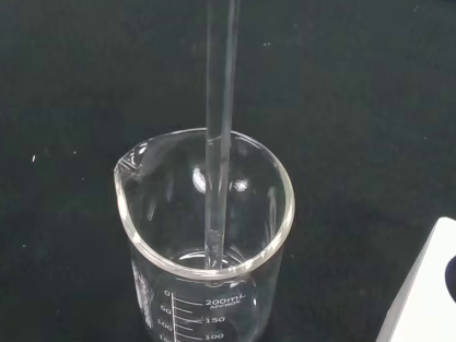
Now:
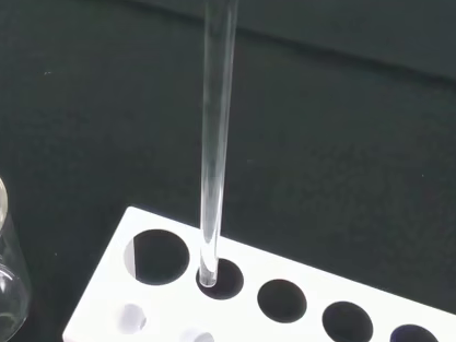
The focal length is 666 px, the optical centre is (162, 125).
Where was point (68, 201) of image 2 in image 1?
[300, 195]
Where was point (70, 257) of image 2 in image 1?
[308, 261]
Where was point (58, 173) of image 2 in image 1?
[286, 160]
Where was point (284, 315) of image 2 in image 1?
out of view
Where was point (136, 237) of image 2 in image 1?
[451, 260]
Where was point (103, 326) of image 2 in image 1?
out of view
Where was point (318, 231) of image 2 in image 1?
out of view
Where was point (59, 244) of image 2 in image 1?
[294, 244]
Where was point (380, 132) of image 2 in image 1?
out of view
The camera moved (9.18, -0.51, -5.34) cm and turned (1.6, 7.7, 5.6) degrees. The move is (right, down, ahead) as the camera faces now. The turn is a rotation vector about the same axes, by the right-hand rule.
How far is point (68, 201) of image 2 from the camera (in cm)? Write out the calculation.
Match in image 1: (300, 195)
Lens distortion: small
Corrected for the turn = (300, 195) rotated by (-1.6, -7.7, -5.6) degrees = (216, 203)
Shift in x = 216 - 68 = 148 px
Pixels from centre = 216 - 162 = 54 px
Depth = (focal length × move right - pixels from centre × move ahead) / shift = (666 × 9.18 - 54 × (-5.34)) / 148 = (6113.88 - (-288.36)) / 148 = 6402.24 / 148 = 43.3 cm
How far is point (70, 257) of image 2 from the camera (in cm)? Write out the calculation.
Match in image 1: (308, 261)
Lens distortion: small
Corrected for the turn = (308, 261) rotated by (-1.6, -7.7, -5.6) degrees = (230, 267)
Shift in x = 230 - 70 = 160 px
Pixels from centre = 230 - 162 = 68 px
Depth = (focal length × move right - pixels from centre × move ahead) / shift = (666 × 9.18 - 68 × (-5.34)) / 160 = (6113.88 - (-363.12)) / 160 = 6477 / 160 = 40.5 cm
